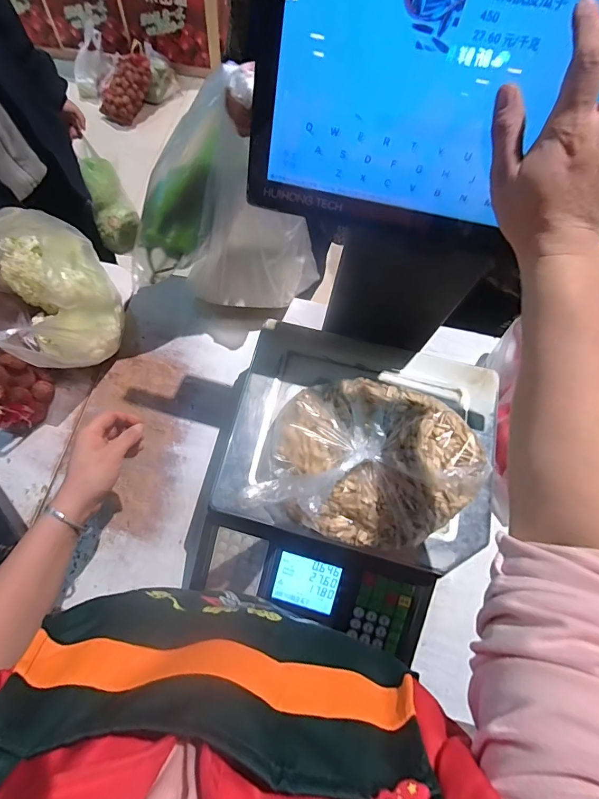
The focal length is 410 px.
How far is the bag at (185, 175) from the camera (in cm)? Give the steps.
Opposite edges: (225, 63), (177, 270)
Real span ≈ 29.9 cm
Span in the image = √((225 − 177)² + (270 − 63)²) = 212 px
Distance from the camera = focal length × real span ÷ span in the image = 410 × 29.9 ÷ 212 = 57.8 cm
